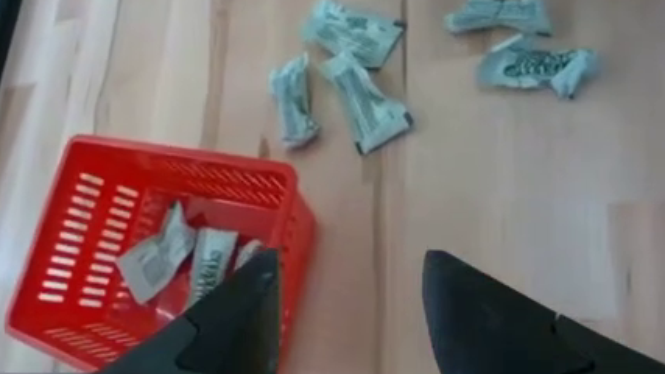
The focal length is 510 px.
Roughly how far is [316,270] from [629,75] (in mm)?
170

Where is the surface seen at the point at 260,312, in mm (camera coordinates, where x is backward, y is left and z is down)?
(-78, 11, 20)

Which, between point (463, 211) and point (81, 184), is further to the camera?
point (81, 184)

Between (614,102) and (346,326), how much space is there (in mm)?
159

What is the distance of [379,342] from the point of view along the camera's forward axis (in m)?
0.24

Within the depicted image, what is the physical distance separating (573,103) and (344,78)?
0.11m

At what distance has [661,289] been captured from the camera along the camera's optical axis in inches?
7.95

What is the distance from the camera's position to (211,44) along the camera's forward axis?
1.095 ft

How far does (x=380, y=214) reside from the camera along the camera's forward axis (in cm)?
25.5

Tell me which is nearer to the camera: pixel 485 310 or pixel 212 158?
pixel 485 310

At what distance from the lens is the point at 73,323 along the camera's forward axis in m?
0.28

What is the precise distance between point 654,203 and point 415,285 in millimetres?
105

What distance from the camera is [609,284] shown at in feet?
0.69

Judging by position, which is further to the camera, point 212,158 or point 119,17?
point 119,17

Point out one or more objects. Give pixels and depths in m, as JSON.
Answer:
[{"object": "red basket", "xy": [94, 265], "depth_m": 0.293}]

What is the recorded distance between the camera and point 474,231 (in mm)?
235

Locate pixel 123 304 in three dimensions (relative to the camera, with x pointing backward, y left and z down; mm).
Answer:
(-299, 126, 71)

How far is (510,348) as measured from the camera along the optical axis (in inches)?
2.76
